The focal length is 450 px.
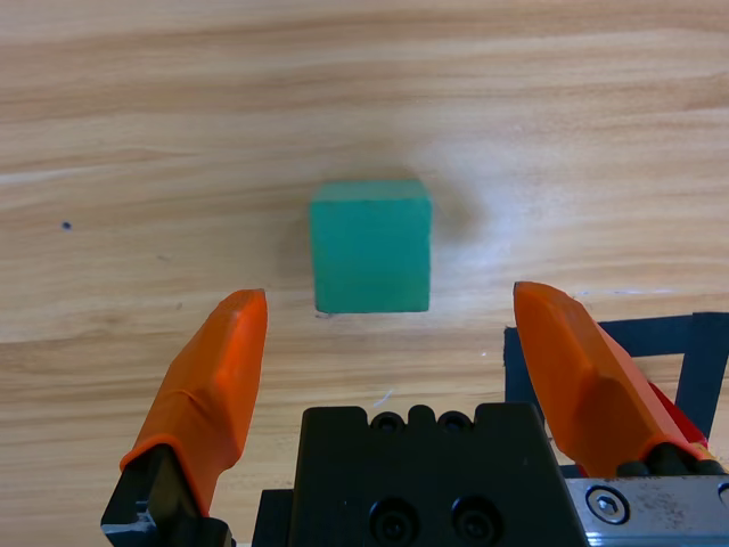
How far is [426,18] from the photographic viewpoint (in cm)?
16.1

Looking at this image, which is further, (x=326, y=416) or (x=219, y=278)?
(x=219, y=278)

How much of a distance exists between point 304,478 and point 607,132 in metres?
0.170

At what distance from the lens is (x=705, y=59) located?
162mm

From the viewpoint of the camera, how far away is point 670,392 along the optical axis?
21.3 cm

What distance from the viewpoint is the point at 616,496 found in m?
0.071

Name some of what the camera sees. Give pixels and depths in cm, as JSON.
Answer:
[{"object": "green cube", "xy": [371, 244], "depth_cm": 15.0}]

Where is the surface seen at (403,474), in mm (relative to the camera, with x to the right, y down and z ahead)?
(6, 31, 70)

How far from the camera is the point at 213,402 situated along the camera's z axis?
9.6 cm

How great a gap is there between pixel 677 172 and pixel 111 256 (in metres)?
0.240

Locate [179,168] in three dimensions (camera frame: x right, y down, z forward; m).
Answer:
(-0.075, -0.045, 0.183)

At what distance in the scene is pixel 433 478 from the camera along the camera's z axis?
0.069 m

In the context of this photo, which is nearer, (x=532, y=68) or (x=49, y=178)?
(x=532, y=68)

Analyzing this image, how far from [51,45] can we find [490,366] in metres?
0.225

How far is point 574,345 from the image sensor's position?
104mm

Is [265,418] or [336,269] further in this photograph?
[265,418]

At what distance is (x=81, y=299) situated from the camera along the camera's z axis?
206mm

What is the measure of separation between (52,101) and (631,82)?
0.223 metres
